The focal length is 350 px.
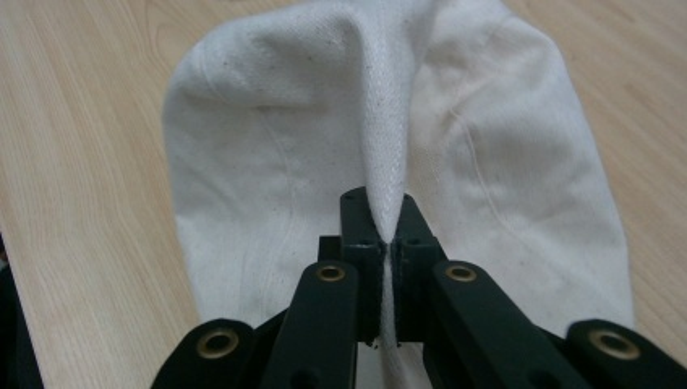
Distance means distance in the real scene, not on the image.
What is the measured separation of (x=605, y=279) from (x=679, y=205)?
0.071 meters

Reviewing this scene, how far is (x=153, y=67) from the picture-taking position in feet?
0.754

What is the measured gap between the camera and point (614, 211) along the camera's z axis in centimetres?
18.1

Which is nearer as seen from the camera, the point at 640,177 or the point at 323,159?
the point at 323,159

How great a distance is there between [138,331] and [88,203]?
0.078 meters

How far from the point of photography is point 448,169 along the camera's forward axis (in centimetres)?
19.2

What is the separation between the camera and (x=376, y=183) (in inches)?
3.61

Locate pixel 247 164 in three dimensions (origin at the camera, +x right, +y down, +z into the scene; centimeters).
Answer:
(-4.7, -1.5, 17.5)

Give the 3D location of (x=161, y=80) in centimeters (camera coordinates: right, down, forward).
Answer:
(-11.7, -7.3, 22.5)

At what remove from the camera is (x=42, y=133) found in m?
0.208

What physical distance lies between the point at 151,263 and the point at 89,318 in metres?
0.035

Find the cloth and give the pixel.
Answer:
(268, 162)

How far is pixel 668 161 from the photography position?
20.3 centimetres

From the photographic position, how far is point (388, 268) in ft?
0.272

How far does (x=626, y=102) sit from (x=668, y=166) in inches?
1.82

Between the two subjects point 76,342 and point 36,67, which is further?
point 36,67

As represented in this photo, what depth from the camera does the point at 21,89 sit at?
0.222 metres

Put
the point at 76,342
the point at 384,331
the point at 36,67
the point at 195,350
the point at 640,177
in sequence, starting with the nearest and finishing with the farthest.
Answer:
the point at 195,350, the point at 384,331, the point at 76,342, the point at 640,177, the point at 36,67
